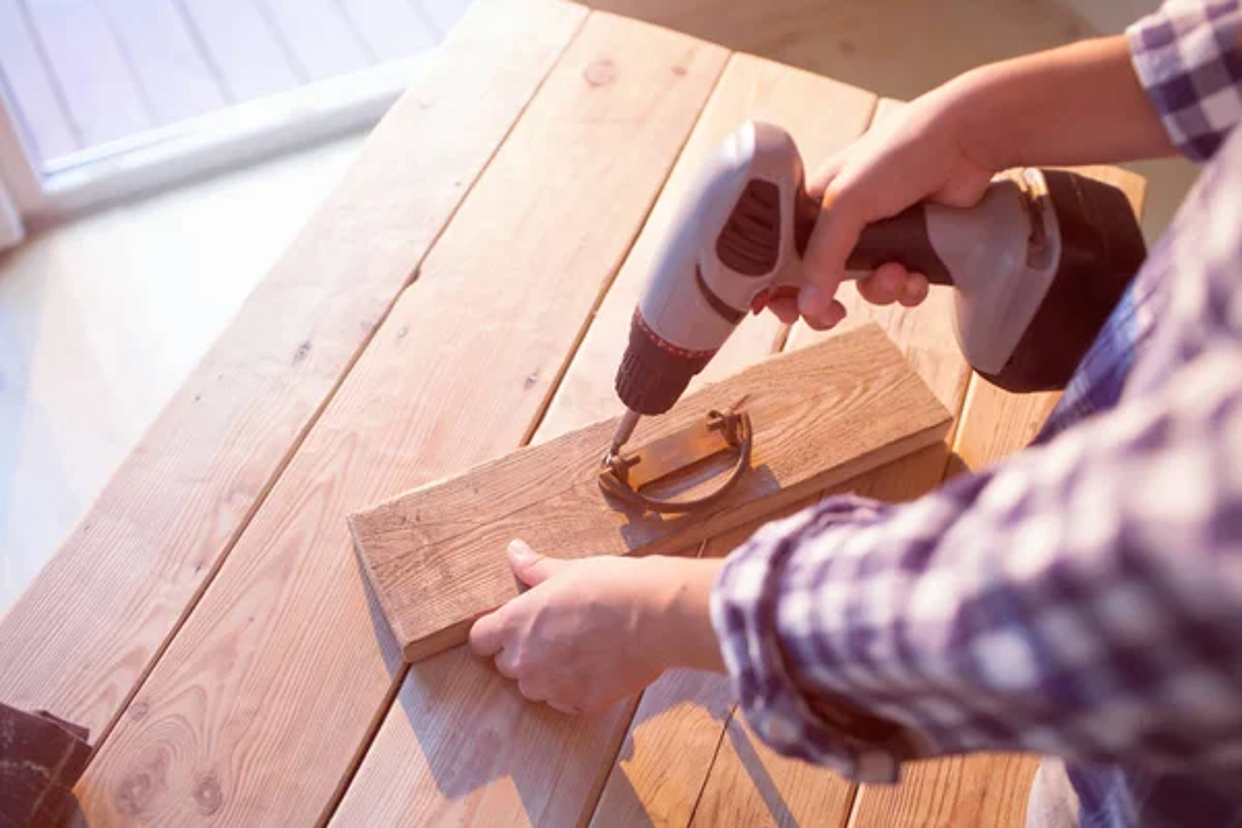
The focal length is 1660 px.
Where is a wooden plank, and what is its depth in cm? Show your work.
Pixel: (574, 514)
Edges: (371, 580), (922, 386)
Span in pixels = sqrt((922 - 371)**2 + (580 - 386)**2) = 584 px
Physical span ~ 37.3 cm
Depth = focal length * physical span / span in pixels = 1660 * 37.3 / 584 = 106.0 cm
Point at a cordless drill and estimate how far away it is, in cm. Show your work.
Pixel: (973, 251)
Edges: (651, 280), (1143, 255)
Span in pixels = sqrt((1143 - 651)**2 + (280 - 255)**2) = 493 px
Physical span ~ 26.7 cm
Depth = focal length * physical span / span in pixels = 1660 * 26.7 / 493 = 89.9 cm
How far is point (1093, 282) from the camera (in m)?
0.889
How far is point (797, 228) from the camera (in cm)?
89.3
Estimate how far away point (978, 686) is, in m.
0.602
